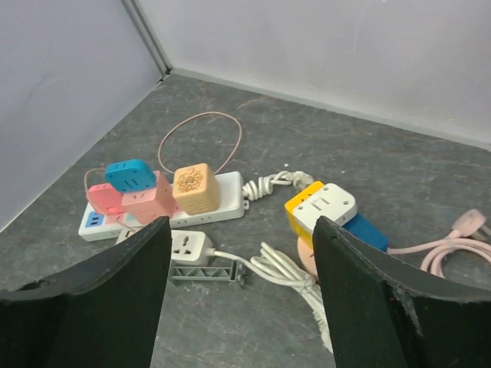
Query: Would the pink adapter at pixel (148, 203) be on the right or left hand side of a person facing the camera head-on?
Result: right
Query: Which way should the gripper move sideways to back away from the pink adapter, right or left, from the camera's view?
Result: right
